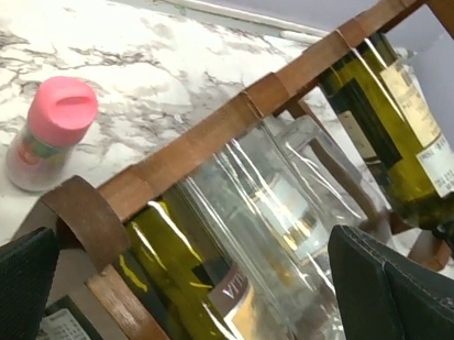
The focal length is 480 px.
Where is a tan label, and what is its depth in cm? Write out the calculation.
Position in the image: (397, 76)
Endpoints: (391, 66), (431, 142)
Size in pixels = √((431 − 391)² + (142 − 66)²) = 86 px
True size ≈ 7.7 cm
Distance from the camera = focal length × true size ÷ size in pixels = 480 × 7.7 ÷ 86 = 43.0 cm
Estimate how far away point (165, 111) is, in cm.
52.1
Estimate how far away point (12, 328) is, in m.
0.12
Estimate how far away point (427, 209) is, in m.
0.45
